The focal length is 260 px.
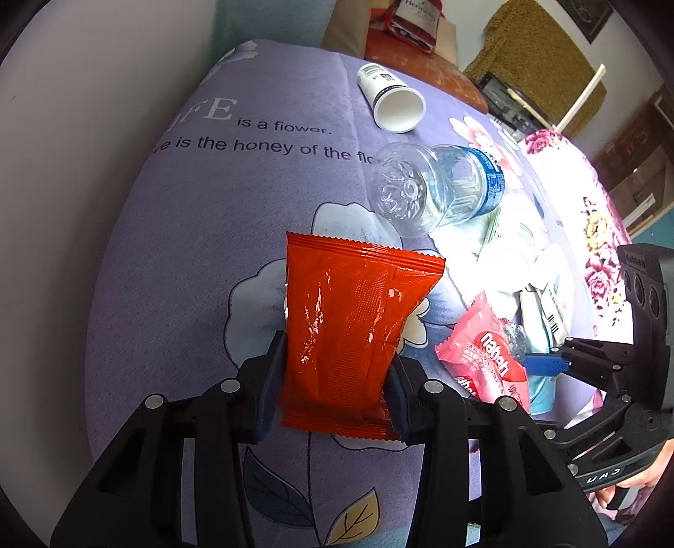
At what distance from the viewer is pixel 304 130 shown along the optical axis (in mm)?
209

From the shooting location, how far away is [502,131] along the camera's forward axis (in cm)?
41.8

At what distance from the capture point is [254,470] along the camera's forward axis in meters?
0.10

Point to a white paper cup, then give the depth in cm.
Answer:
(392, 100), 21.4 cm

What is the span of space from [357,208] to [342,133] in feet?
0.30

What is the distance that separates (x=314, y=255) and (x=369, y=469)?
0.404 feet

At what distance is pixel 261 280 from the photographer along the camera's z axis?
143 mm

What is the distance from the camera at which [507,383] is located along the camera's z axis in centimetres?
13.6

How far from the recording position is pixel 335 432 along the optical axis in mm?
102

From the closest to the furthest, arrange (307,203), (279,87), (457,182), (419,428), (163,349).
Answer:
(419,428) < (163,349) < (457,182) < (307,203) < (279,87)

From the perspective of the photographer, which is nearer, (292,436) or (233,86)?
(292,436)

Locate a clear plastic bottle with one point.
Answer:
[438, 189]

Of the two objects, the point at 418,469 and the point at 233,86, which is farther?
the point at 233,86

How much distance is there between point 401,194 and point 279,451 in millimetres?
169

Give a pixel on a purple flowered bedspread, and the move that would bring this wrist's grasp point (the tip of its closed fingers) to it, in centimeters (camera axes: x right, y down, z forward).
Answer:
(202, 235), offset (-7.7, -5.8, 1.3)

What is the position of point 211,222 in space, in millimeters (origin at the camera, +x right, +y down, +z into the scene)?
(-74, -33, 148)

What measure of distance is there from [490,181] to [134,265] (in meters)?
0.25

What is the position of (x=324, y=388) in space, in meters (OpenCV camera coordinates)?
(-0.002, 0.046, 0.098)

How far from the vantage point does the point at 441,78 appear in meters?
0.76

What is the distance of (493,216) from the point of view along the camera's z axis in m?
0.20

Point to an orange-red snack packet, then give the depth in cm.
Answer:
(350, 333), 9.9 cm
